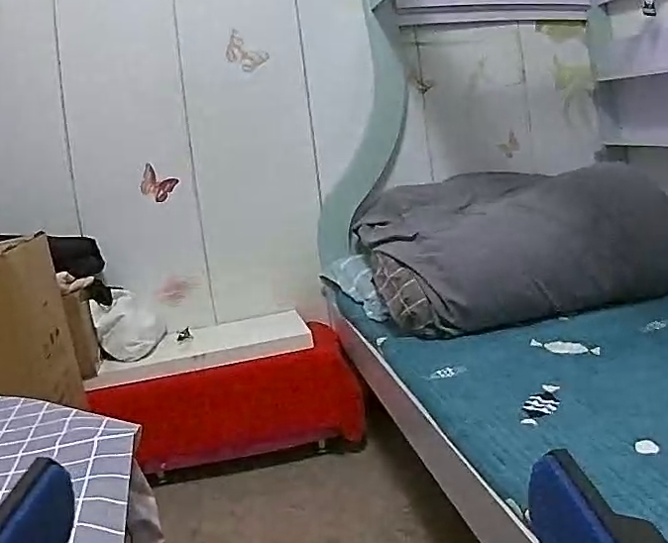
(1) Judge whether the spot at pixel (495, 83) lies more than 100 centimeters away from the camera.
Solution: yes
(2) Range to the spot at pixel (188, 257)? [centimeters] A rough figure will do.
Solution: 199
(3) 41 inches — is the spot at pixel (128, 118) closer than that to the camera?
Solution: no
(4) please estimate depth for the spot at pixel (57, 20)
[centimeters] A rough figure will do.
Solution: 176
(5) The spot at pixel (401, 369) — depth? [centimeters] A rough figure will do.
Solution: 136
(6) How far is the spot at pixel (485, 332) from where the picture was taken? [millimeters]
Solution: 1475
